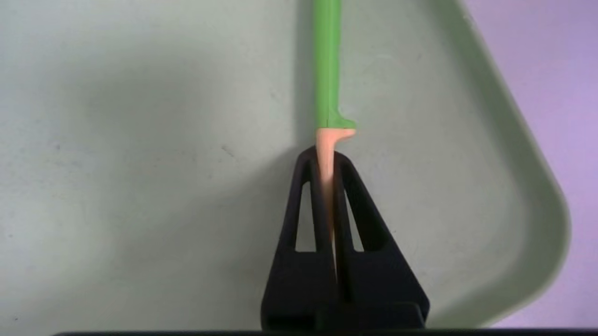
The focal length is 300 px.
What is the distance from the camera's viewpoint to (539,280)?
130 millimetres

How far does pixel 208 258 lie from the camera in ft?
0.417

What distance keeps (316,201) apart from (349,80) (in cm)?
5.6

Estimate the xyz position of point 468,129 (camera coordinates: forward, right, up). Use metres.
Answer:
(0.126, 0.072, 0.017)

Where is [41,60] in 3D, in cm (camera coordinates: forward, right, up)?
(12.1, -10.4, 4.4)

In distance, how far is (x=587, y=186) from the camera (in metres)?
0.129

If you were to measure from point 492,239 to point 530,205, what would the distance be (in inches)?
0.85

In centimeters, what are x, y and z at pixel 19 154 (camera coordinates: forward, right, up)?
(12.3, -11.5, 0.6)

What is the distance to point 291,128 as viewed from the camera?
0.125 metres

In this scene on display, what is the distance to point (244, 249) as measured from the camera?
12.7 cm

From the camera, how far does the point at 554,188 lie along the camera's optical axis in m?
0.126

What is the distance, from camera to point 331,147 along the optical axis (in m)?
0.113

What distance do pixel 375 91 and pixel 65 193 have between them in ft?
0.445

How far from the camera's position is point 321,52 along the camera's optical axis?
11.9cm

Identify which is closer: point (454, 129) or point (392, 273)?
point (392, 273)

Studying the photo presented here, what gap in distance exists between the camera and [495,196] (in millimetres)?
128

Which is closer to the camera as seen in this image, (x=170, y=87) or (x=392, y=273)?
(x=392, y=273)

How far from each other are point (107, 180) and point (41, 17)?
0.228 ft

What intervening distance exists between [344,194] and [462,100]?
70mm

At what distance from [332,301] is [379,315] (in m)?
0.011
